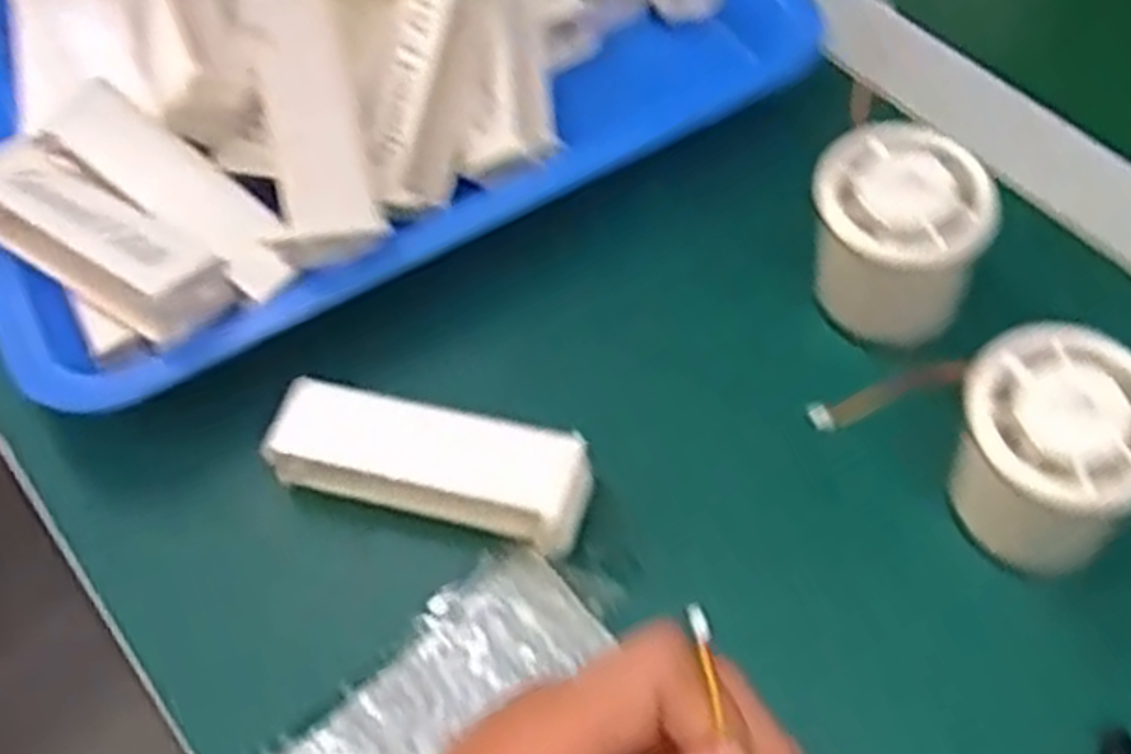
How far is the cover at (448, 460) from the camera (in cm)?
40.7
